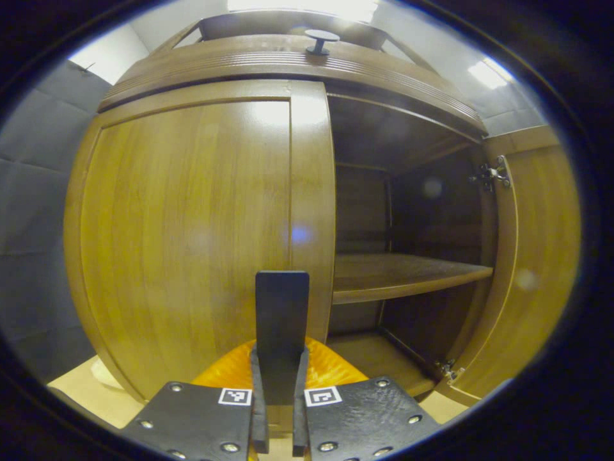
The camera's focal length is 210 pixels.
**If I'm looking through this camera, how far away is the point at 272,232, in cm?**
About 11.3 centimeters

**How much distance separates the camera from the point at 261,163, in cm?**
About 11.4 centimeters

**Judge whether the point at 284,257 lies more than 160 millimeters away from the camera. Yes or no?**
No

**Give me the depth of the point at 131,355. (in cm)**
About 9.1 centimeters

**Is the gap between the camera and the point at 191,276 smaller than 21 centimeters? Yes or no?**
Yes

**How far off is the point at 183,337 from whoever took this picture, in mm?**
About 102 millimeters

